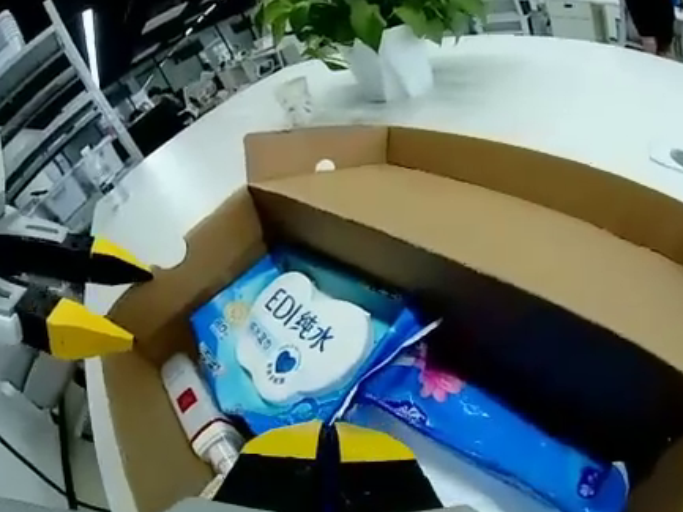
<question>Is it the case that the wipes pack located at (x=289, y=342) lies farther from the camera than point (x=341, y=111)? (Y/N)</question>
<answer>N</answer>
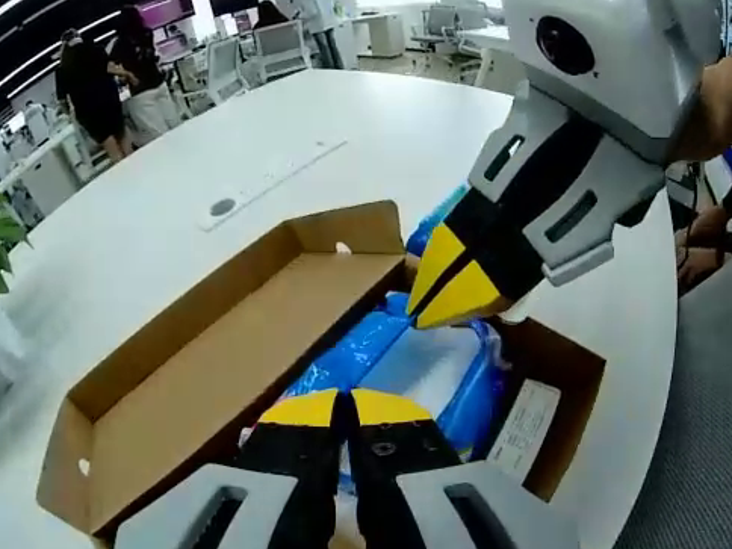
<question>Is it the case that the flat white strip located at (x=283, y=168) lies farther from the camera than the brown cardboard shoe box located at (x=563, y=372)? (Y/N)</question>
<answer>Y</answer>
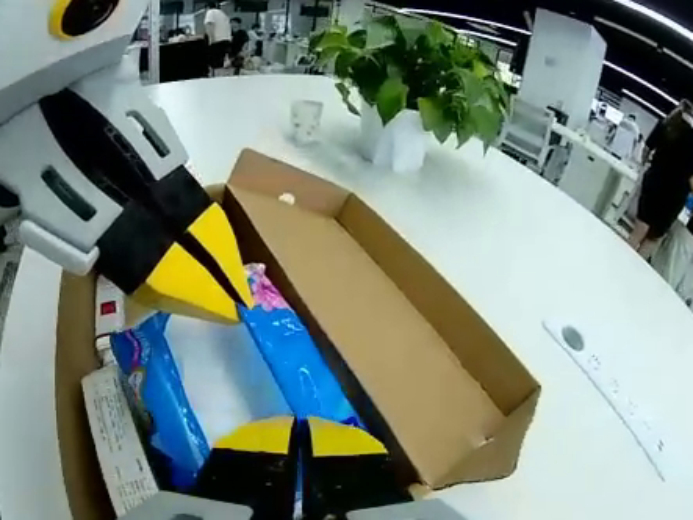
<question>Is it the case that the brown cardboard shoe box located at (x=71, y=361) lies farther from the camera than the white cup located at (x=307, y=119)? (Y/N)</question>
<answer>N</answer>
